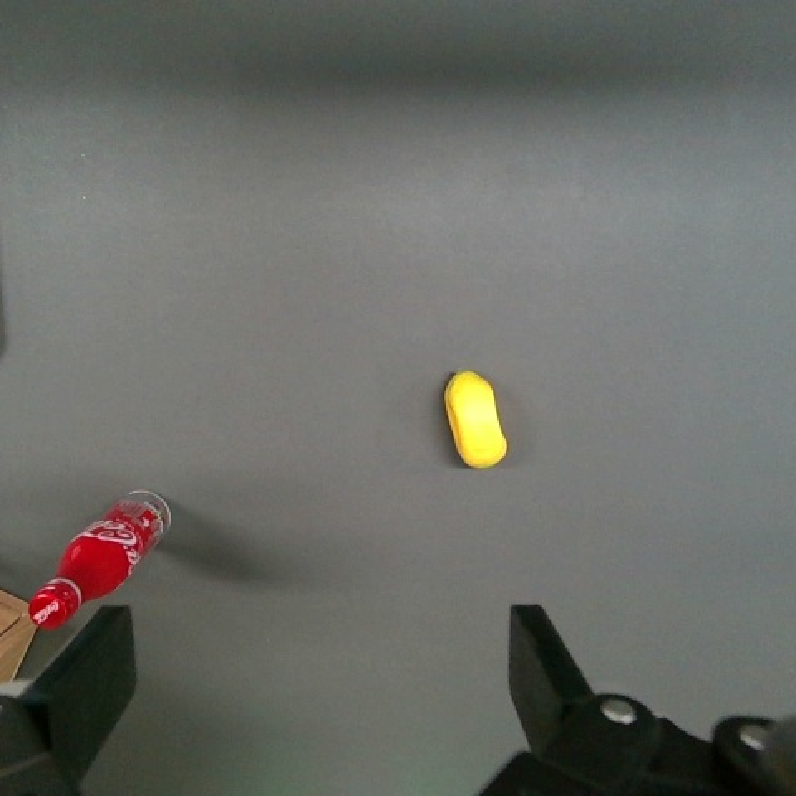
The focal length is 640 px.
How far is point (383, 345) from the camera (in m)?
0.579
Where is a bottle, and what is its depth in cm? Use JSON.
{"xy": [101, 556], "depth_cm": 48.6}
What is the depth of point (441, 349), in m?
0.579
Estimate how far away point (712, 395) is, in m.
0.584
